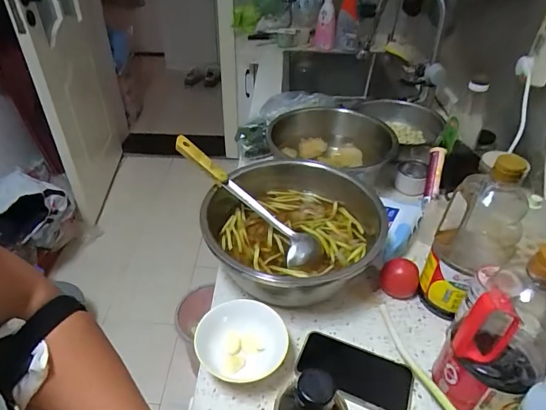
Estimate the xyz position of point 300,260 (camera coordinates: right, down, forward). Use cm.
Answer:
(4.4, 9.1, 65.4)

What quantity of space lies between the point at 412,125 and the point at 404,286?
57.6 cm

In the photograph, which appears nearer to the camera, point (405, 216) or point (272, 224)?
point (272, 224)

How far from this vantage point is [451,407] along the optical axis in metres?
0.502

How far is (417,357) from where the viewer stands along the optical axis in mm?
584

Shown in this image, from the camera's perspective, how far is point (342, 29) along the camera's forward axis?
4.755ft

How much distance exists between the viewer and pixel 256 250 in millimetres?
648

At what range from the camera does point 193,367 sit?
1203 millimetres

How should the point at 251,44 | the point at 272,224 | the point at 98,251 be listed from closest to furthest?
the point at 272,224
the point at 251,44
the point at 98,251

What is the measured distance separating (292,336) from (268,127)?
21.02 inches

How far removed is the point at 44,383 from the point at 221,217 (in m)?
0.448

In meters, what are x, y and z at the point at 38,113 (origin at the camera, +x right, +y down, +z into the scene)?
(-1.002, -0.389, 1.638)

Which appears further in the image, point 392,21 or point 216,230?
point 392,21

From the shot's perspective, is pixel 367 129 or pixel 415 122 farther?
pixel 415 122

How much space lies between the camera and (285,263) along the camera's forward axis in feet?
2.100

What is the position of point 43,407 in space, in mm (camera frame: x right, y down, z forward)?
(-184, 162, 307)

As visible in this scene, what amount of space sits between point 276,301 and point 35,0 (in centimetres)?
142.4

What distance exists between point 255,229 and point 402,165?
0.392 metres

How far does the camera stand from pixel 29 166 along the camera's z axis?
1703 mm

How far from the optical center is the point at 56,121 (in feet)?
5.426

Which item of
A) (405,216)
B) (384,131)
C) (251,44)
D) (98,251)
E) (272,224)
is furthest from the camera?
(98,251)

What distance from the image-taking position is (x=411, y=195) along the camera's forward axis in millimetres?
859

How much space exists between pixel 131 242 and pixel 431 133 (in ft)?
5.708
